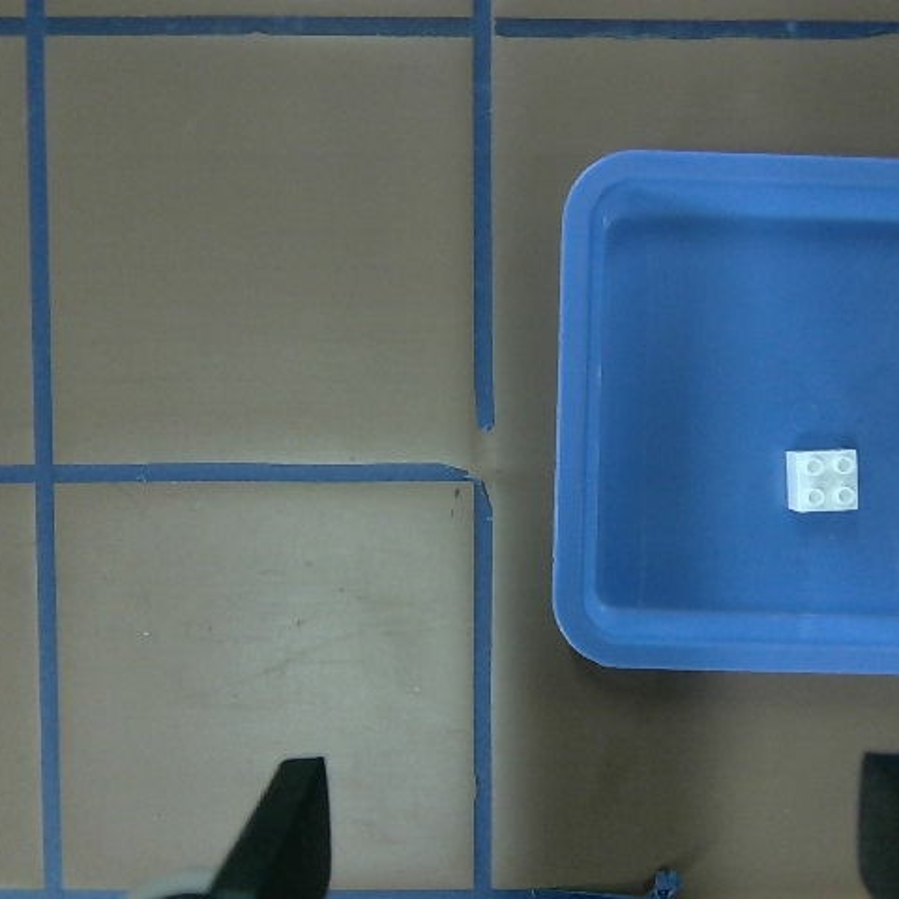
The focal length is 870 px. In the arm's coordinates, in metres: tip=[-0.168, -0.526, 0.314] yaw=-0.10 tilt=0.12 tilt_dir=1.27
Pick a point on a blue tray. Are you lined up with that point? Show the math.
Blue tray: pixel (765, 308)
Where the gripper would land: (545, 557)
Offset right in the image ≈ 0.122 m
Offset up in the image ≈ 0.137 m
Image right, in the arm's axes = (cos(yaw), sin(yaw)) = (cos(-0.10), sin(-0.10)) = (0.995, -0.100)
Image up, in the arm's axes = (-sin(yaw), cos(yaw)) = (0.100, 0.995)
Move = offset right × image right + offset up × image up = 0.122 × (0.995, -0.100) + 0.137 × (0.100, 0.995) = (0.135, 0.124) m
Target = tip + move = (-0.168, -0.526) + (0.135, 0.124) = (-0.033, -0.402) m
Length of the move = √(0.135² + 0.124²) = 0.183 m
Lined up (within 0.02 m)? 0.183 ≥ 0.02, so no
